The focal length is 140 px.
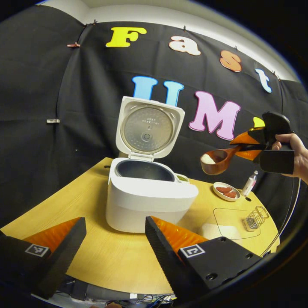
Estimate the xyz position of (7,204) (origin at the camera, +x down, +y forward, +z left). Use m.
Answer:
(0.350, 0.378, 0.806)

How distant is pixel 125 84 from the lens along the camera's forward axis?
2.547 feet

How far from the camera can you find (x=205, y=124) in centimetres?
86.3

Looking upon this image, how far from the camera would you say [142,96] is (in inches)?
31.77

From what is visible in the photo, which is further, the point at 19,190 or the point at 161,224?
the point at 19,190

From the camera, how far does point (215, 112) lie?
83.8 cm

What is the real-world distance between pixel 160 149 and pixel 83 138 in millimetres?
566

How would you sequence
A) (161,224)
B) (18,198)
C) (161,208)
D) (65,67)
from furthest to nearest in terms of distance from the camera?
(65,67), (18,198), (161,208), (161,224)

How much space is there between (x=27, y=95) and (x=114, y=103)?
1.817ft

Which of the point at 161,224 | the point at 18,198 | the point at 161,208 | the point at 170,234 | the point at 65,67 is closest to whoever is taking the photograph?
the point at 170,234

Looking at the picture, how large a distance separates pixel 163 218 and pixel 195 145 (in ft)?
2.246

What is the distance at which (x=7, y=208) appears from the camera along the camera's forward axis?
37.2 cm

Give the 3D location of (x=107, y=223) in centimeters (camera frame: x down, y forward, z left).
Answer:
(22.0, 31.8, 11.4)

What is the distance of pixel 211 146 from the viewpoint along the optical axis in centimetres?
90.4

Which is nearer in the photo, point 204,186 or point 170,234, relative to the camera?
point 170,234

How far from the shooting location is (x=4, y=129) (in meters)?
0.351

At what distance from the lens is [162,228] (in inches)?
4.51

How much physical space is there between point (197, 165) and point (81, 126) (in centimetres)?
85.2

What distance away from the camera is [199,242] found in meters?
0.086

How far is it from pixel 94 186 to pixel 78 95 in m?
0.704

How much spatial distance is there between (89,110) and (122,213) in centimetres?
78.3

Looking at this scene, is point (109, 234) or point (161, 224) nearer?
point (161, 224)

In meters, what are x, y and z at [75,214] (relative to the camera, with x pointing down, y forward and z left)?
(0.214, 0.326, 0.227)
